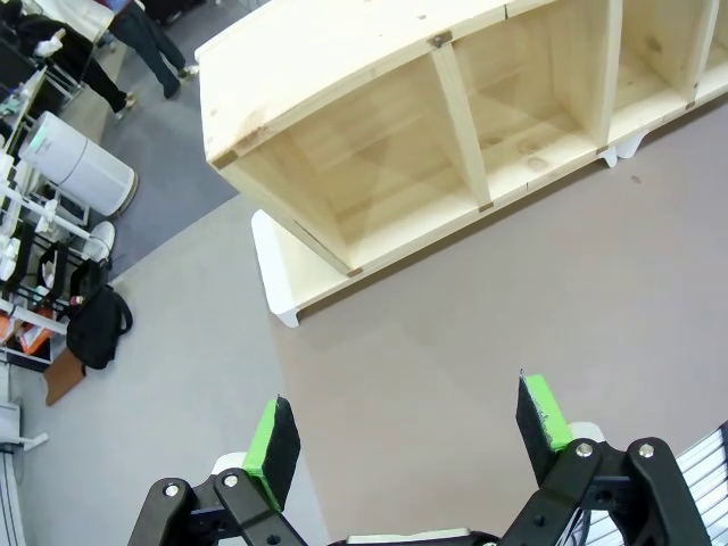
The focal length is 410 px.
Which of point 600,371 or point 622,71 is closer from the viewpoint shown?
point 600,371

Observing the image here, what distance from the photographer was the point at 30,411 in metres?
2.219

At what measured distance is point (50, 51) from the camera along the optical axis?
1923mm

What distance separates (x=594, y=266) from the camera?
48.2 centimetres

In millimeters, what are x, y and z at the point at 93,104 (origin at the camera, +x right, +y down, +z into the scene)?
(-2908, -1886, 3482)

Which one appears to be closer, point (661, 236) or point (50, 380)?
point (661, 236)

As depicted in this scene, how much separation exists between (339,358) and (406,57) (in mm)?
410

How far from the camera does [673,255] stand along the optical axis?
1.445 ft

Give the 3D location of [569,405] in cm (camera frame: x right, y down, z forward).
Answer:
(24.9, 15.3, 44.1)

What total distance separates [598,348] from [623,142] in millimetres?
296

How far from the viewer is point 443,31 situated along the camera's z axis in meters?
0.266

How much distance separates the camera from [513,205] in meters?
0.551

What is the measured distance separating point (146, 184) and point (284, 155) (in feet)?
7.724

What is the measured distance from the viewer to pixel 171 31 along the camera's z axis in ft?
10.289

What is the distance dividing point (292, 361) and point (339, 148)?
1.052ft

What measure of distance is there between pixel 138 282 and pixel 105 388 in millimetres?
631

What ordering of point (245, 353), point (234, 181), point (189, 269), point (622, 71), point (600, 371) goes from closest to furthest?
point (234, 181) < point (600, 371) < point (622, 71) < point (245, 353) < point (189, 269)

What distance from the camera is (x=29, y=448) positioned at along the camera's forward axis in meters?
2.077

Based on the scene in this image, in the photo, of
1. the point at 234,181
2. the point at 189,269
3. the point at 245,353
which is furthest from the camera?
the point at 189,269

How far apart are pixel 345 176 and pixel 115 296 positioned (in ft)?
6.444

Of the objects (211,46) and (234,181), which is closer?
(234,181)

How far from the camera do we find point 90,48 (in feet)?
7.554

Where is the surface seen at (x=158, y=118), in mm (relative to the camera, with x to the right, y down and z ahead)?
(-1519, -1187, 2635)
